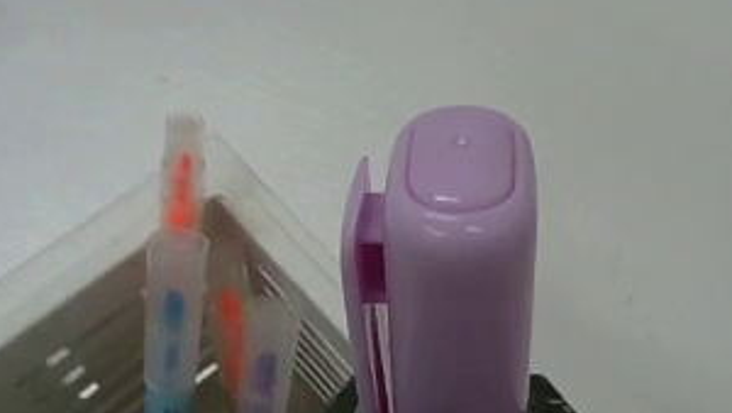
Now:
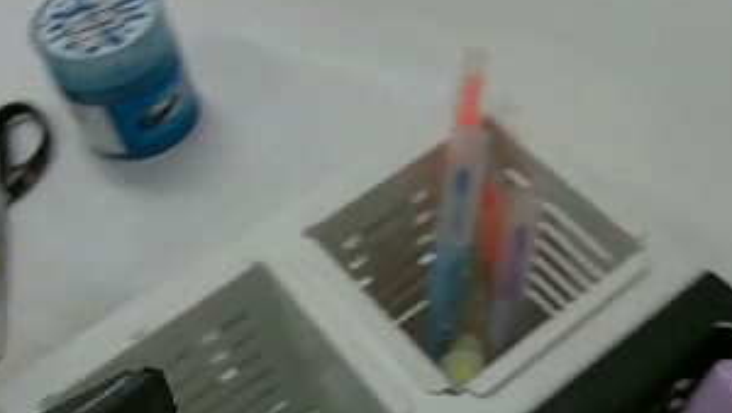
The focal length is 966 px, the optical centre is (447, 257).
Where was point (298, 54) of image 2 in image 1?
[49, 13]
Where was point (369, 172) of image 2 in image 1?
[38, 292]
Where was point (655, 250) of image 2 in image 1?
out of view
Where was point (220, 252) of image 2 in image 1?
out of view
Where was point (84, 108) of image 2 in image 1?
out of view
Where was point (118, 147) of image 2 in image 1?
out of view
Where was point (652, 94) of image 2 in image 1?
[492, 77]
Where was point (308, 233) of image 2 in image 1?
out of view
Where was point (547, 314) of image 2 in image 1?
out of view
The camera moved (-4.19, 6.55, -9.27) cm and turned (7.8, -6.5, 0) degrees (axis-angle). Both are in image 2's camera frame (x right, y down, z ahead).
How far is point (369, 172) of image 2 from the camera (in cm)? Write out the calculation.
Match in image 1: (38, 292)
Lens distortion: small
Without the rotation = (38, 292) rotated by (-7.8, 6.5, 0) degrees = (157, 421)
Shift in y = 421 - 172 = 249 px
Pixels from centre = 421 - 257 = 164 px
Depth = (focal length * move down - pixels from centre * move ahead) / shift = (966 * 6.55 - 164 * (-9.27)) / 249 = (6327.3 - (-1520.28)) / 249 = 7847.58 / 249 = 31.5 cm
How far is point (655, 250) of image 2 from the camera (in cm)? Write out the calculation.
Match in image 1: out of view, so can't triangulate
Depth: about 29.1 cm
